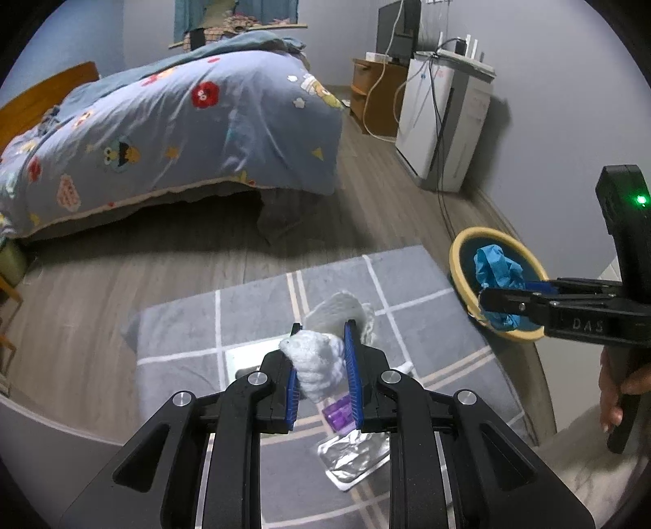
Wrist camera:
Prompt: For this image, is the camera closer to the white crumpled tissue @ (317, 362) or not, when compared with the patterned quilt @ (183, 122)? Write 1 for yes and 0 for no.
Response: 1

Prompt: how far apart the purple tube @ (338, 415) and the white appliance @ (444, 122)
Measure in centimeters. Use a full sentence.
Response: As the crow flies, the purple tube @ (338, 415) to the white appliance @ (444, 122) is 100.2 centimeters.

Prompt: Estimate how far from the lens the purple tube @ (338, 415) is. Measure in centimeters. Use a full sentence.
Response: Looking through the camera, the purple tube @ (338, 415) is about 24.0 centimeters away.

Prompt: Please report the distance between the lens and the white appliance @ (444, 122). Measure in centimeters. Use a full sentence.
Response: The z-distance from the camera to the white appliance @ (444, 122) is 77.2 centimeters.

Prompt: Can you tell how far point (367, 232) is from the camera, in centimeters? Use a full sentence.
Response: The distance from the camera to point (367, 232) is 80.9 centimeters.

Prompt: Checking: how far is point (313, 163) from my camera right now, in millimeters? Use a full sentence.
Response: Point (313, 163) appears at a camera distance of 598 millimeters.

